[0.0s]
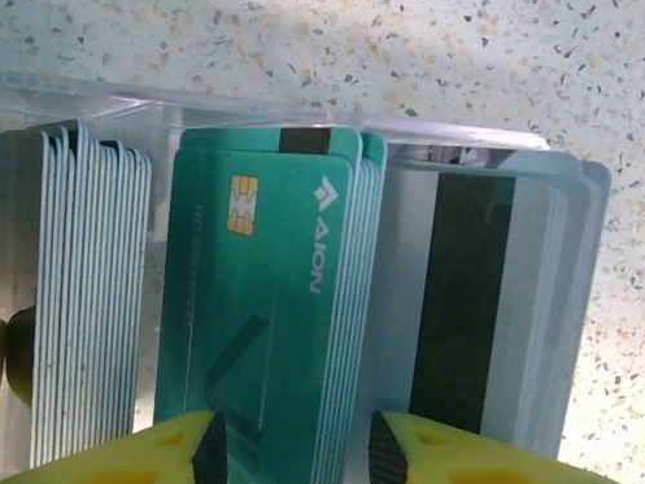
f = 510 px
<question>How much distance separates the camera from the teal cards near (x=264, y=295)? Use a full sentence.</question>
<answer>The teal cards near (x=264, y=295) lie at roughly 9.1 cm from the camera.</answer>
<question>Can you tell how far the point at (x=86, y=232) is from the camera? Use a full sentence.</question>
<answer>The range from the camera to the point at (x=86, y=232) is 8.3 cm.</answer>
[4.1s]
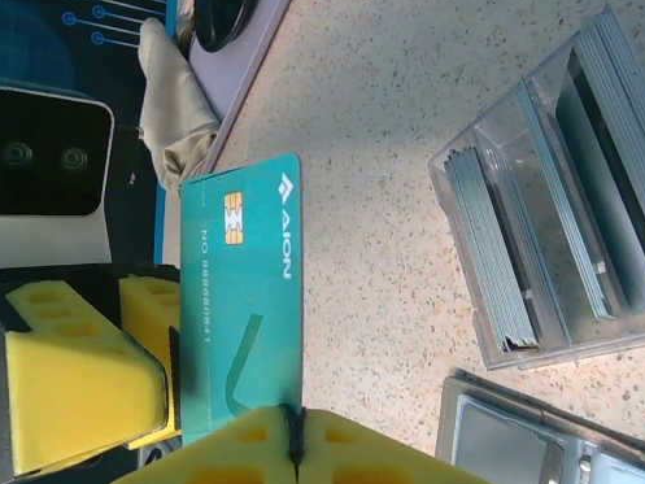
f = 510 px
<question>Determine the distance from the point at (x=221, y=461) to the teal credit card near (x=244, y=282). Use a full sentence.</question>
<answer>From the point at (x=221, y=461) to the teal credit card near (x=244, y=282) it is 4.2 cm.</answer>
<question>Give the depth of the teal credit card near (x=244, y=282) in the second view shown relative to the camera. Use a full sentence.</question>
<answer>The teal credit card near (x=244, y=282) in the second view shown sits 10.6 cm from the camera.</answer>
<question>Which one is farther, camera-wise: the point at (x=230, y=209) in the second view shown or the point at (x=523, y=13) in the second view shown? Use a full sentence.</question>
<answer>Seen from the camera, of the point at (x=230, y=209) in the second view shown and the point at (x=523, y=13) in the second view shown the further one is the point at (x=523, y=13) in the second view shown.</answer>
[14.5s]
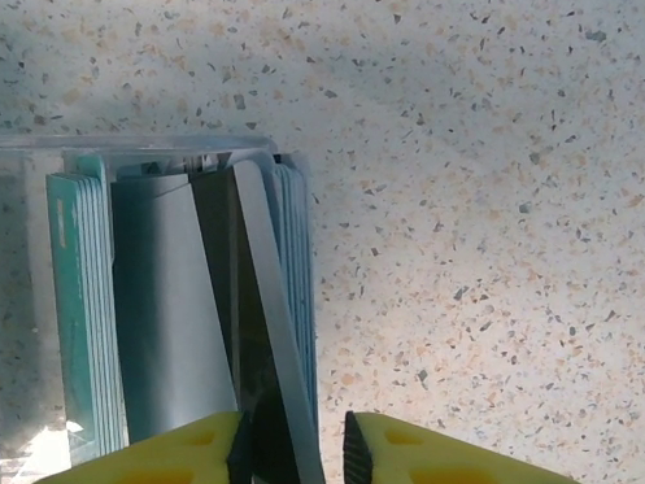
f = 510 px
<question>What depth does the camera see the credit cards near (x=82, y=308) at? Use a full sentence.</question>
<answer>From the lens, the credit cards near (x=82, y=308) are about 10.0 cm away.</answer>
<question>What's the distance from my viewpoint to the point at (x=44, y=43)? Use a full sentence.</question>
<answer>The range from the camera to the point at (x=44, y=43) is 14.1 cm.</answer>
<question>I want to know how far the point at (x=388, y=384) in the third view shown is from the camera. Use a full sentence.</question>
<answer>The photo places the point at (x=388, y=384) in the third view shown at a depth of 18.0 cm.</answer>
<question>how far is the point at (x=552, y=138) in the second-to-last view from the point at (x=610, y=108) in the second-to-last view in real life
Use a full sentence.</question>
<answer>The direct distance between the point at (x=610, y=108) in the second-to-last view and the point at (x=552, y=138) in the second-to-last view works out to 3.1 cm.</answer>
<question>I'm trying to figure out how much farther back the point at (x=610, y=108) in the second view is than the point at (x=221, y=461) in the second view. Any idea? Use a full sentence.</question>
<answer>Along the optical axis, the point at (x=610, y=108) in the second view is offset behind the point at (x=221, y=461) in the second view by 8.7 cm.</answer>
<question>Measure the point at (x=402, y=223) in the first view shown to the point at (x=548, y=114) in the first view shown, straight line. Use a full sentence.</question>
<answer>The real-world distance between the point at (x=402, y=223) in the first view shown and the point at (x=548, y=114) in the first view shown is approximately 10.2 cm.</answer>
